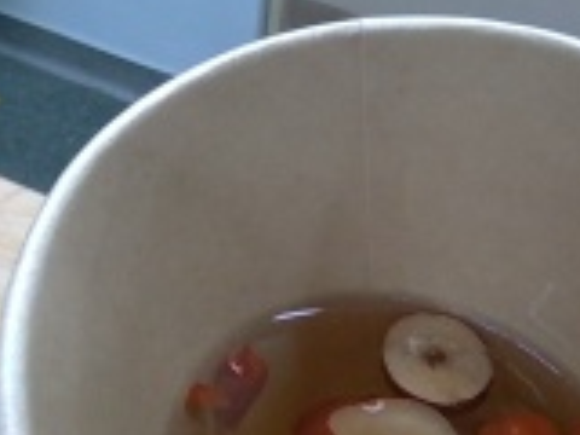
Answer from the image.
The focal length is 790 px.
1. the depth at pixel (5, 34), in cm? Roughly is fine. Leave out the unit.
188
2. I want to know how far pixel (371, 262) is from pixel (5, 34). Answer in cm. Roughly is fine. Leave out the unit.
192
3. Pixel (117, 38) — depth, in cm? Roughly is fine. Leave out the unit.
176
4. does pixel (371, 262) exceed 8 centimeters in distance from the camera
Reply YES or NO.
YES
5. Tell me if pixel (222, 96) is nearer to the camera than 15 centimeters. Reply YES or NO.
YES
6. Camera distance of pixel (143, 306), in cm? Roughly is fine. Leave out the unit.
10
